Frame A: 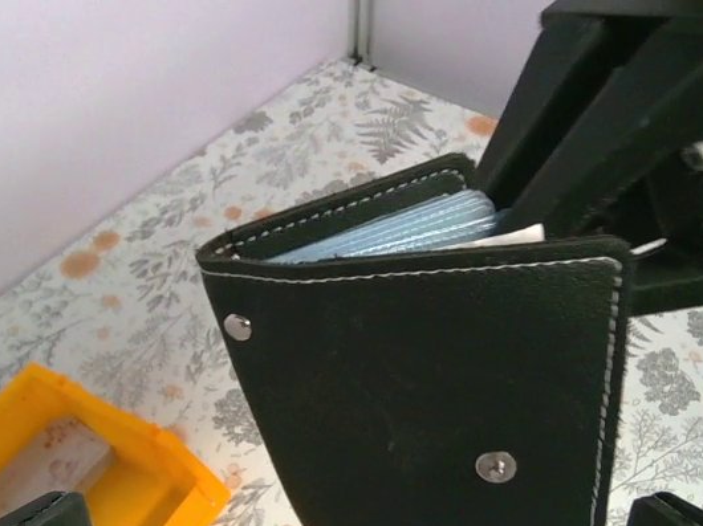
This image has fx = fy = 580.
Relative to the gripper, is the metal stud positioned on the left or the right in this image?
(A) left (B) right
A
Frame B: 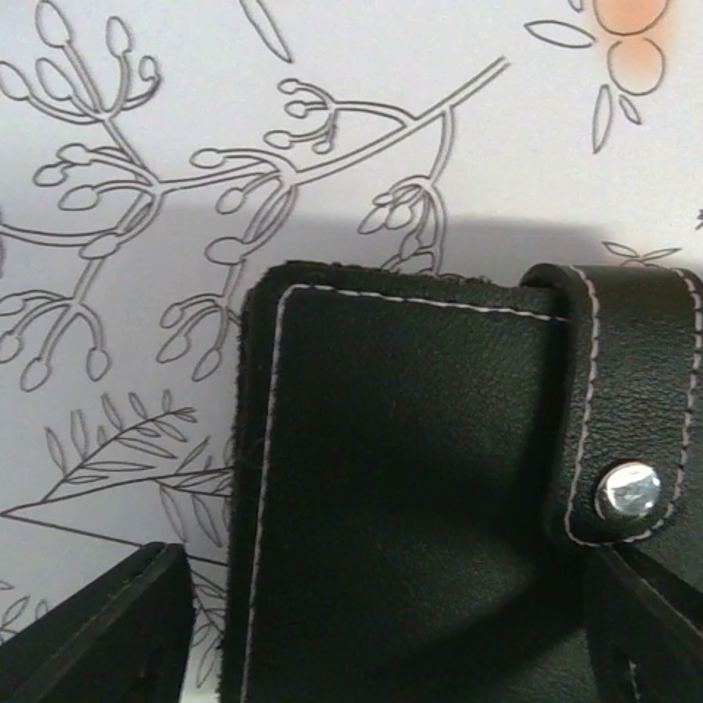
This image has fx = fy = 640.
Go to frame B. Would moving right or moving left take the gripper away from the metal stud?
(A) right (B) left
B
